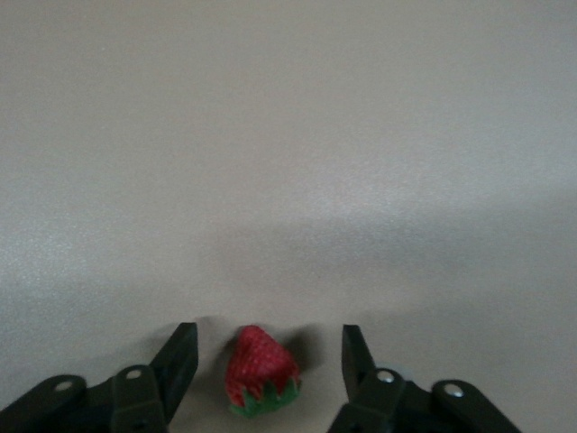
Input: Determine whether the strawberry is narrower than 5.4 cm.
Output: Yes
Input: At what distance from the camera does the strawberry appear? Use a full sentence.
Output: The strawberry appears at a camera distance of 13.7 cm.
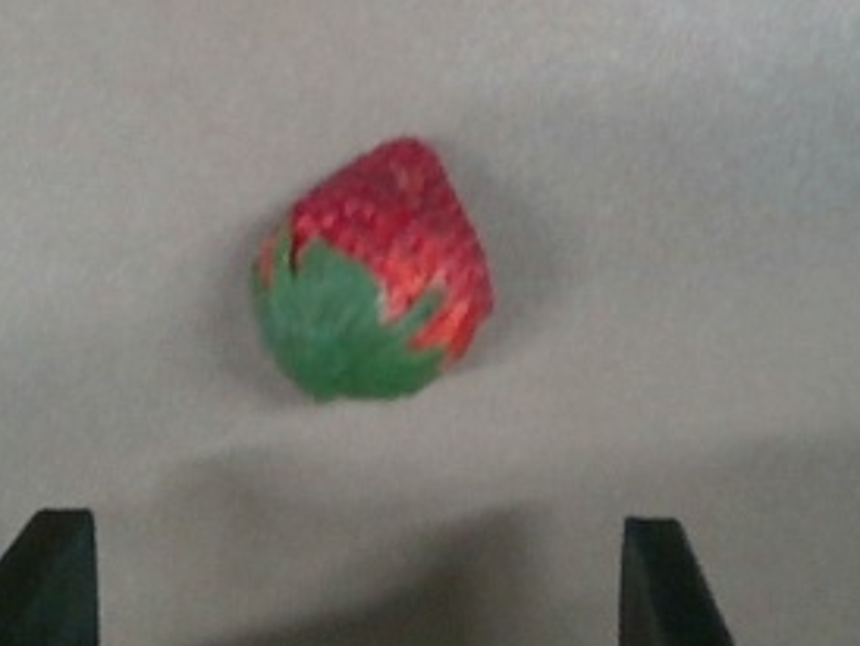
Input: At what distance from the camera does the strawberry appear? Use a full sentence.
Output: The strawberry appears at a camera distance of 15.8 cm.
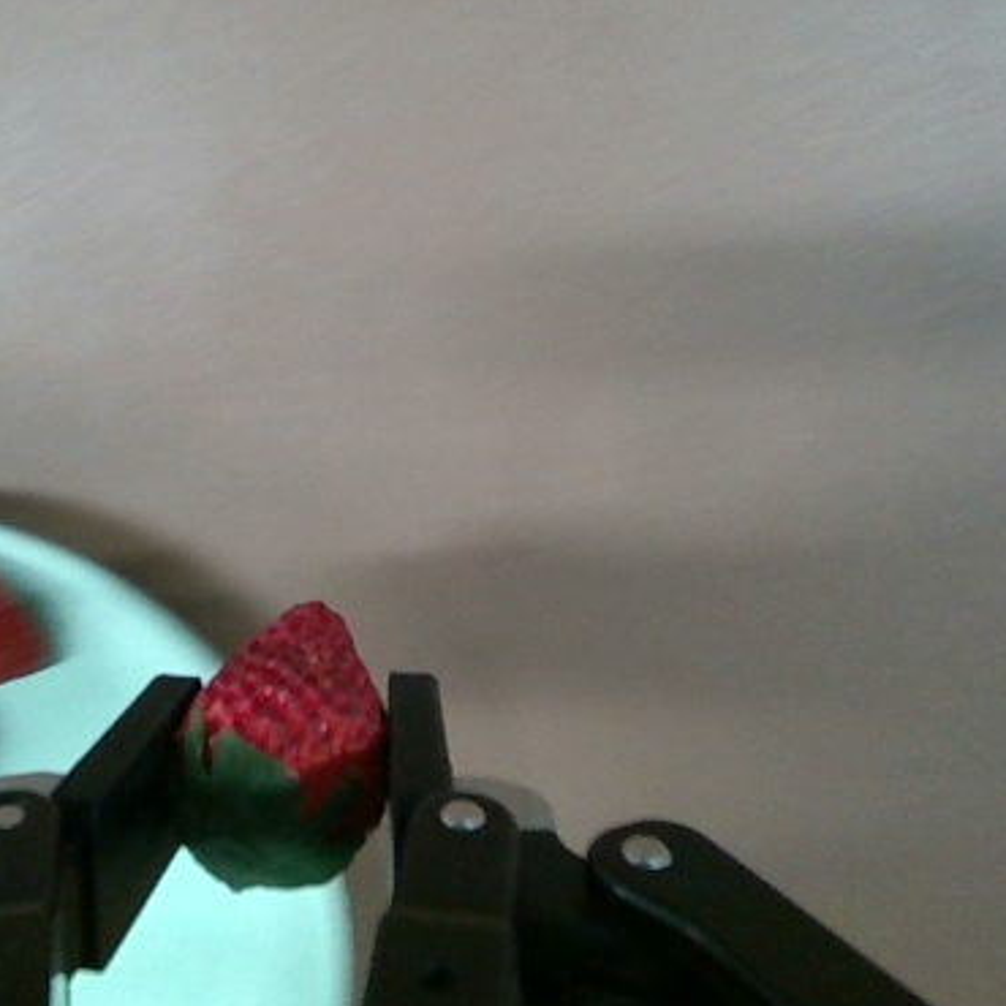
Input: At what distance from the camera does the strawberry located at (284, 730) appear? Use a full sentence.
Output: The strawberry located at (284, 730) appears at a camera distance of 13.9 cm.
